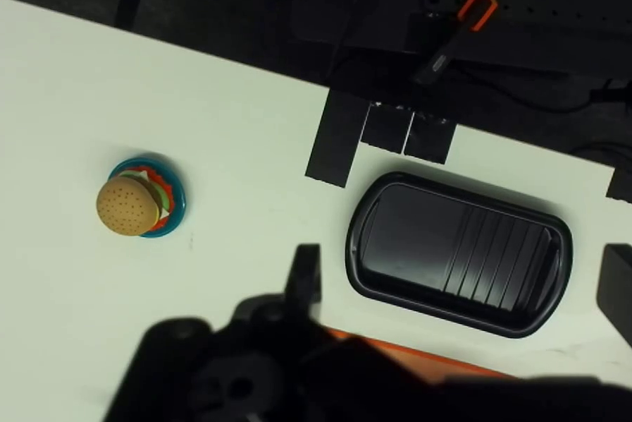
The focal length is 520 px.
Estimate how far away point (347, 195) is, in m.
0.621
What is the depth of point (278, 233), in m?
0.634
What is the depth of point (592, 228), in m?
0.613
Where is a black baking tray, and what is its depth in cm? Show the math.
Pixel: (454, 254)
Edges: (350, 225), (564, 286)
Size in the image = sqrt((564 - 350)**2 + (286 - 225)**2) = 223 px
True size ~ 26.1 cm
Depth = focal length * true size / size in the image = 520 * 26.1 / 223 = 60.9 cm
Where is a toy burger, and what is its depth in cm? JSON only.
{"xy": [129, 205], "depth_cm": 57.2}
